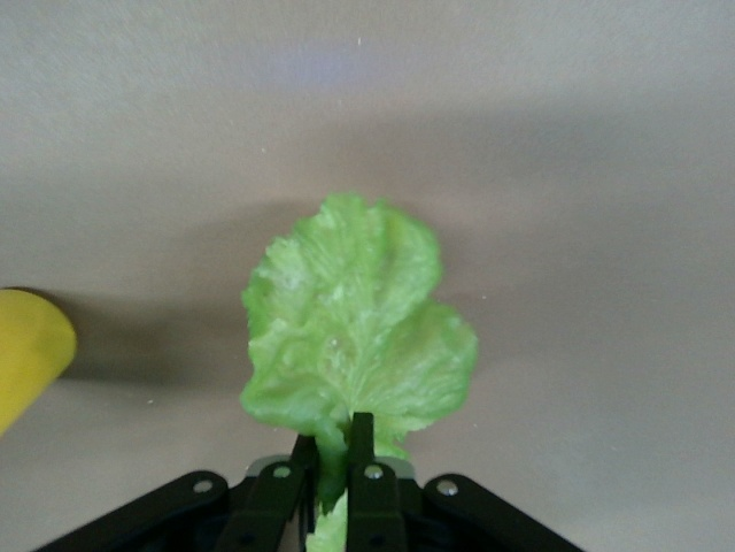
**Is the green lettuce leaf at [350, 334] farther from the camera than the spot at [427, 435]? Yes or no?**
no

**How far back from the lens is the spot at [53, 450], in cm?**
approximately 23.2 centimeters

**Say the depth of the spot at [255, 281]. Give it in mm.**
approximately 154 millimeters

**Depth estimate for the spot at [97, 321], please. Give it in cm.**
approximately 20.6 centimeters

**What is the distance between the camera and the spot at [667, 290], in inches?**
approximately 9.1 inches

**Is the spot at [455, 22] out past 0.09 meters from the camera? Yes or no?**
yes

